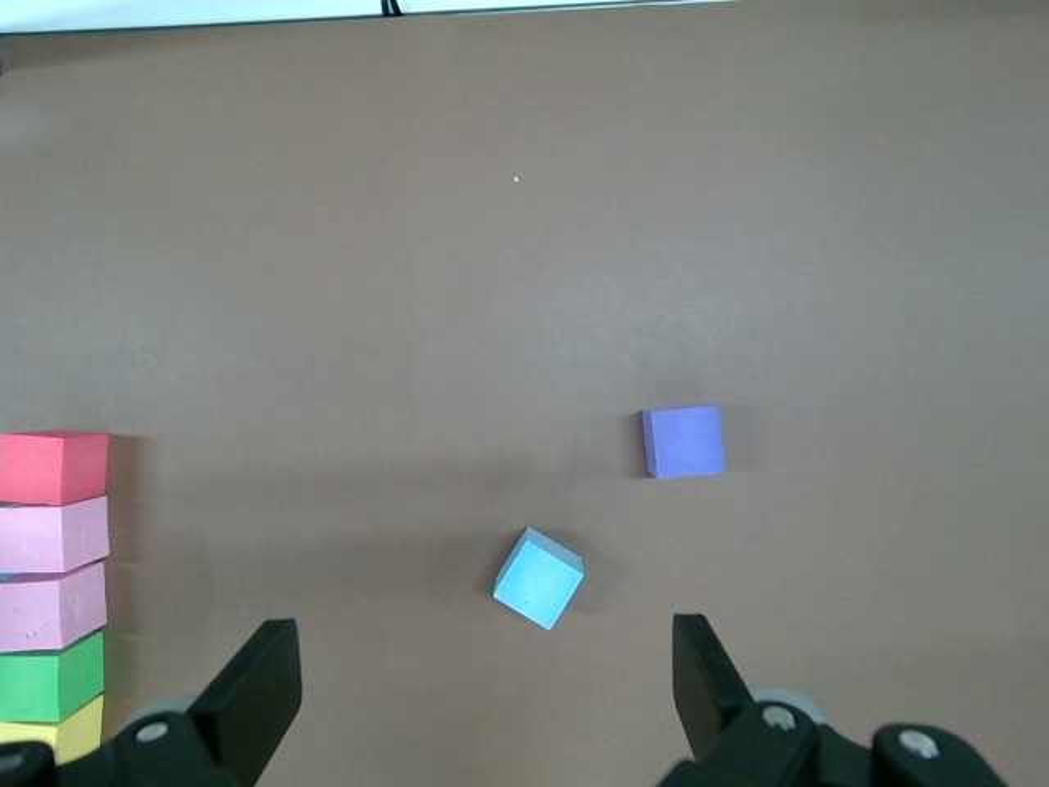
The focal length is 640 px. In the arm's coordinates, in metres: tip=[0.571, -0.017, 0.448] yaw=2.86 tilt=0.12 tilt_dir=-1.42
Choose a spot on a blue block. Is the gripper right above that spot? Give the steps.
Blue block: pixel (682, 435)
Going straight down, the gripper lands at: (536, 454)
Offset right in the picture: about 0.129 m
Offset up in the picture: about 0.022 m
Picture right, in the arm's axes = (cos(yaw), sin(yaw)) = (cos(2.86), sin(2.86)) = (-0.961, 0.278)
Picture up, in the arm's axes = (-sin(yaw), cos(yaw)) = (-0.278, -0.961)
Move = offset right * picture right + offset up * picture up = 0.129 * (-0.961, 0.278) + 0.022 * (-0.278, -0.961) = (-0.130, 0.015) m
New position = tip + move = (0.571, -0.017) + (-0.130, 0.015) = (0.441, -0.002) m
Distance to move = sqrt((-0.130)^2 + 0.015^2) = 0.131 m
Lined up (within 0.02 m)? 0.131 >= 0.02, so no
